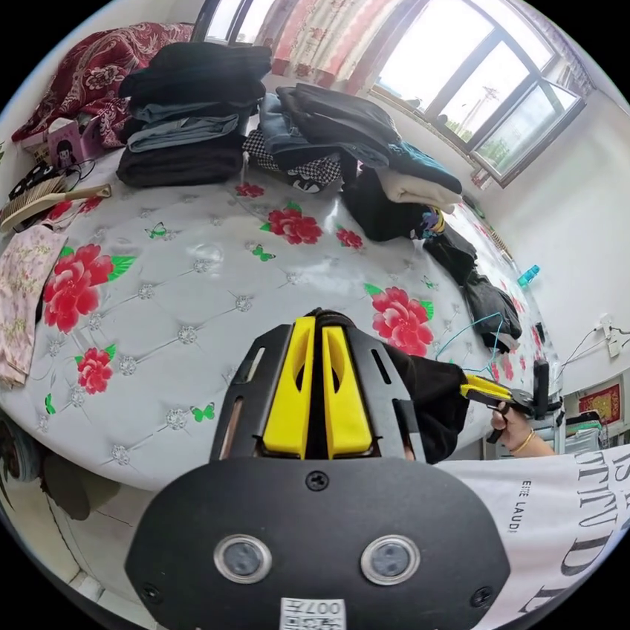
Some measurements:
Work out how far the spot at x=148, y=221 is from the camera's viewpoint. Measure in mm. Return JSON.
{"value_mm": 373}

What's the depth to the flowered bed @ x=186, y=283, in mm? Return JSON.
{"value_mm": 355}

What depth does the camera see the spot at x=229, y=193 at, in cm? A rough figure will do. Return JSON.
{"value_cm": 50}

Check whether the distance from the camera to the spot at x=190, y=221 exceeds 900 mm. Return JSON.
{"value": false}

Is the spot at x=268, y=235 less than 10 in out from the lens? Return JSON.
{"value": false}

